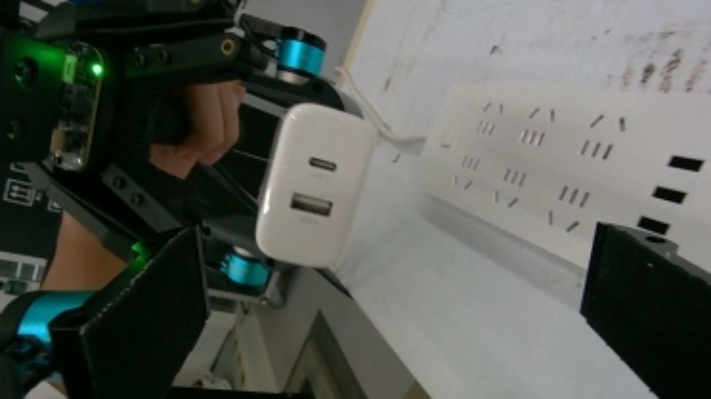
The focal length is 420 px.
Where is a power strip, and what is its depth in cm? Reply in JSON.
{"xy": [553, 161], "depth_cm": 22.5}
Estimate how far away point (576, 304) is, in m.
0.22
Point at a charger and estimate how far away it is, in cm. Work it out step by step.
Position in the image: (325, 138)
Edge pixels: (288, 262), (334, 111)
Size in pixels = √((334 - 288)² + (262 - 111)²) = 158 px
True size ≈ 4.7 cm
Depth = focal length · true size / size in pixels = 420 · 4.7 / 158 = 12.5 cm
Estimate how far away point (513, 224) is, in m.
0.24
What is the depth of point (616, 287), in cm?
8.7
